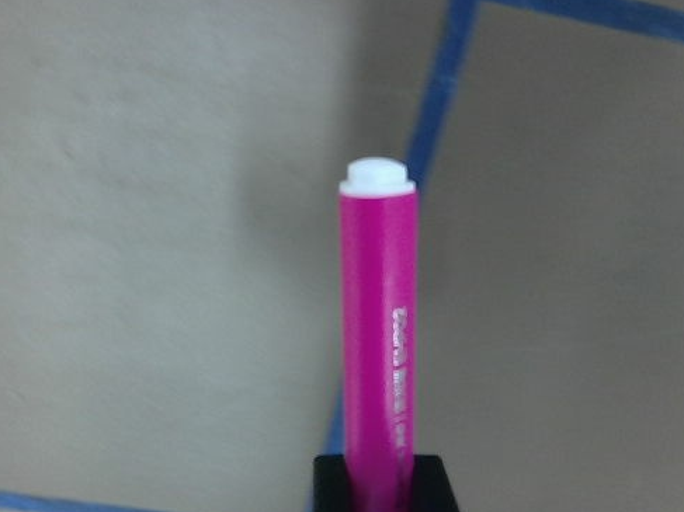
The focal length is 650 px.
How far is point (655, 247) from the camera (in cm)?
24.0
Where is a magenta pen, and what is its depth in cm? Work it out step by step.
Location: (377, 194)
Opposite edges: (346, 377), (413, 377)
Apparent span = 413 - 346 = 67 px
Actual span ~ 1.4 cm
Depth = focal length * actual span / apparent span = 650 * 1.4 / 67 = 13.6 cm
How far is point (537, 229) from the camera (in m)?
0.23
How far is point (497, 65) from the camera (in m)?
0.21
